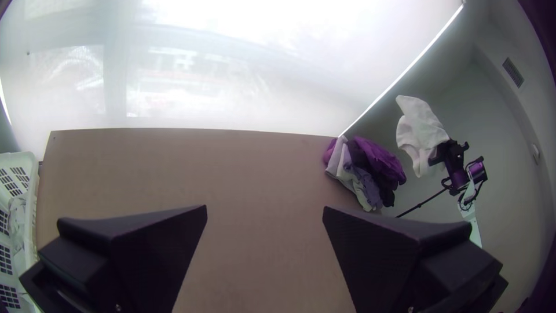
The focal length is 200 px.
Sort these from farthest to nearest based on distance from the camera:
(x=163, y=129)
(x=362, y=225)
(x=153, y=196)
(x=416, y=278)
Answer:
1. (x=163, y=129)
2. (x=153, y=196)
3. (x=362, y=225)
4. (x=416, y=278)

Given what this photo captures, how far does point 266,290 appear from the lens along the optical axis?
1.308 feet

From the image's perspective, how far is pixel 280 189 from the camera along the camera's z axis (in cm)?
59.5

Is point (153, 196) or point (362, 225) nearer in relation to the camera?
point (362, 225)

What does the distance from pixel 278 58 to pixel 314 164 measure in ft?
1.36

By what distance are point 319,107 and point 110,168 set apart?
0.91 m

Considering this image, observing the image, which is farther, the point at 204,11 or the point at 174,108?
the point at 174,108

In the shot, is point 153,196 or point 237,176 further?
point 237,176

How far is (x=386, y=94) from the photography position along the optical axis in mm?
1020

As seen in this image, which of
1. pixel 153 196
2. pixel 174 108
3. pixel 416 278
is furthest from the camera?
pixel 174 108

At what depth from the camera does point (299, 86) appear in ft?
2.60

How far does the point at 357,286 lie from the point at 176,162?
0.50 meters

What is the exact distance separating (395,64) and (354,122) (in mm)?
484

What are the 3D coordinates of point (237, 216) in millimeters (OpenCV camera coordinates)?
(-66, 139, 480)

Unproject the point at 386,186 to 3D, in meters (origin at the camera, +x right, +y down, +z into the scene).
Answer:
(0.480, 0.101, 0.672)

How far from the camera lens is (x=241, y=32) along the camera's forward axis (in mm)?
502

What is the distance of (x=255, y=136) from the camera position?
0.68m

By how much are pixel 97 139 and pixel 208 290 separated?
469 mm

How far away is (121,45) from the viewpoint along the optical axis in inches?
14.95

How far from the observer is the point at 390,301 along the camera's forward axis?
45mm

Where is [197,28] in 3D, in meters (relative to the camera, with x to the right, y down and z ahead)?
(-0.182, -0.364, 0.443)

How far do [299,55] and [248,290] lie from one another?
74.7 centimetres

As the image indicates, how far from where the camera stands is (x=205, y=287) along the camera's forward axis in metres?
0.35
